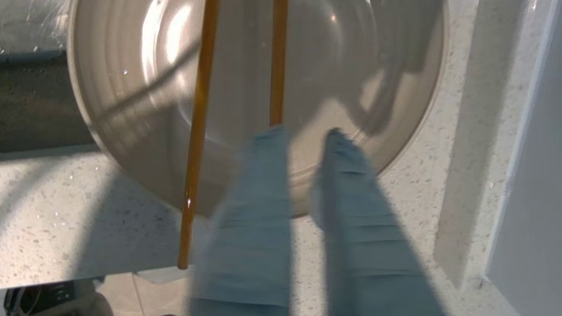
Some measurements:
> Which object lies further away from the lens, the spot at (x=497, y=190) or the spot at (x=36, y=36)?
spot at (x=36, y=36)
> Along the viewing direction, how far away is the spot at (x=345, y=82)? I need it in centimeters.
26.0
> Give me the range from the camera to the spot at (x=465, y=73). I need it in centimeters.
27.3
> In this picture, how far from the camera is the spot at (x=49, y=13)? I need it in centimeters.
40.8
> Distance of the spot at (x=344, y=96) from the lens? I need it in centimeters.
26.2
> I'd like to know the distance between the spot at (x=344, y=96) and the spot at (x=36, y=36). I need it in centimeters.
34.3
> Could you estimate how far the spot at (x=329, y=73) is from the camera? I need it in centimeters.
25.8
